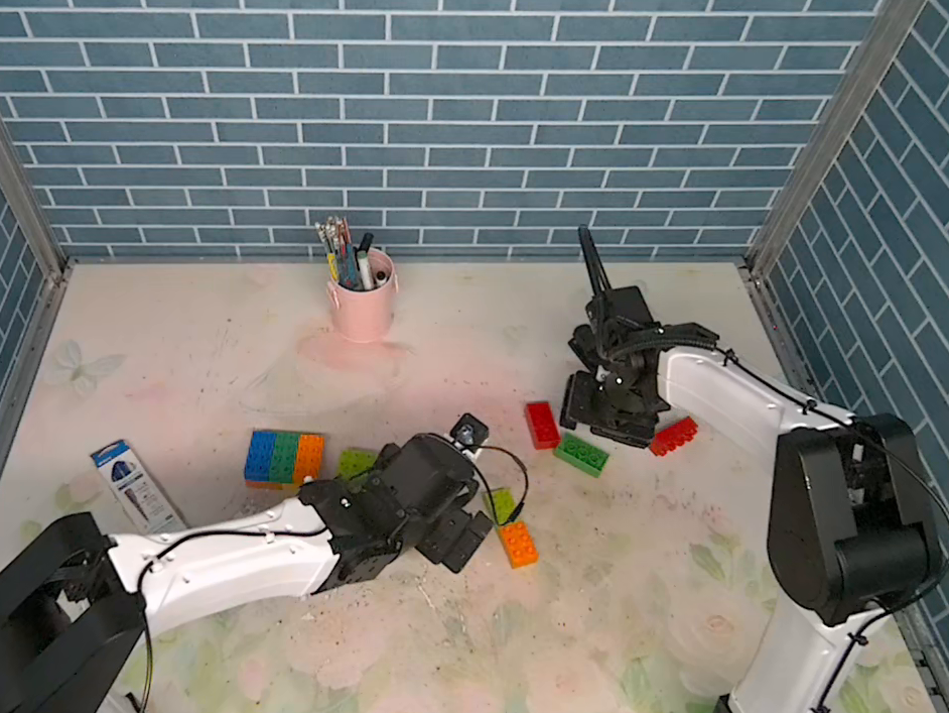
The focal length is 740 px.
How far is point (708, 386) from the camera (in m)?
0.64
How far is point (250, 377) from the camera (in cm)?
108.2
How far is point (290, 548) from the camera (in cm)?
55.7
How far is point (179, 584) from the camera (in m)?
0.48
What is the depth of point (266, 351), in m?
1.11
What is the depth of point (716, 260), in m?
1.28
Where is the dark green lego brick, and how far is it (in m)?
(287, 446), 0.969 m
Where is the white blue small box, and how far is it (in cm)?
(136, 488), 95.3 cm
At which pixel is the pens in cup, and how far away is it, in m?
(347, 263), 1.036 m
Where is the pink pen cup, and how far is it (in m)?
(365, 316), 1.077 m
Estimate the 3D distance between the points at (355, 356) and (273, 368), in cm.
12.2
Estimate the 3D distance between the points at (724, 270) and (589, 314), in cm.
53.4
